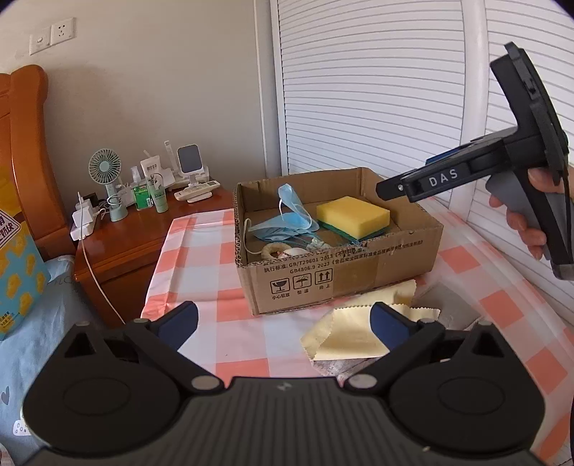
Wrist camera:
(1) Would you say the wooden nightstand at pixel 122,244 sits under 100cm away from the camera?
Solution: Yes
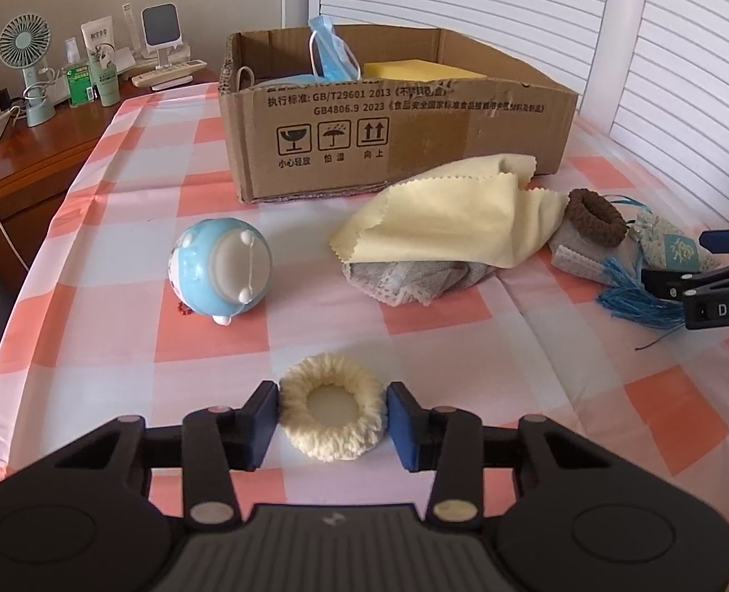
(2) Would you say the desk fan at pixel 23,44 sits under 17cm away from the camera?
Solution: No
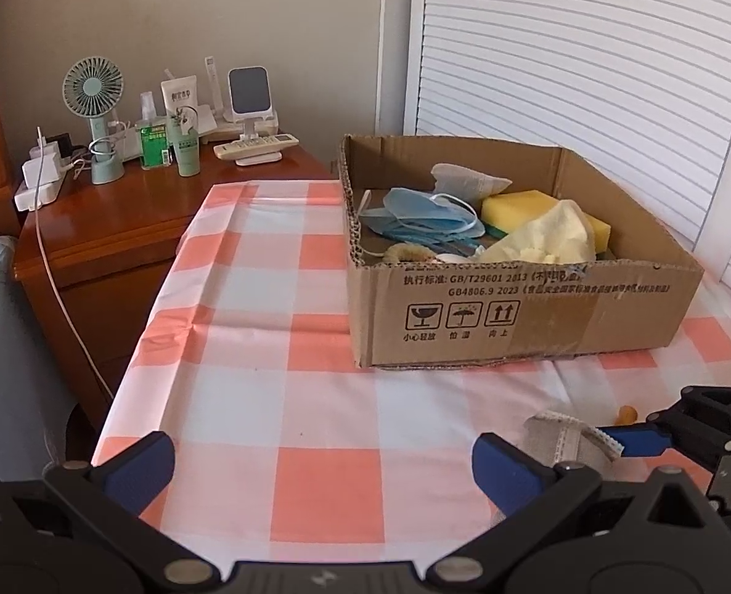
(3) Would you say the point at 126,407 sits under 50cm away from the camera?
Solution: Yes
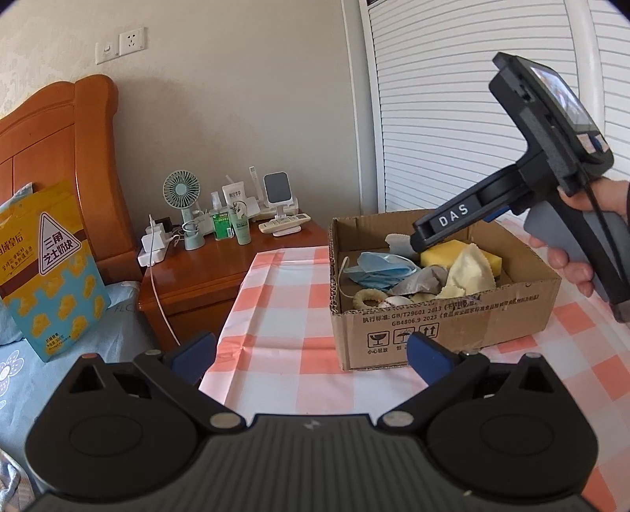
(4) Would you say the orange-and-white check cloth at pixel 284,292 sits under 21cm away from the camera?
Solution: No
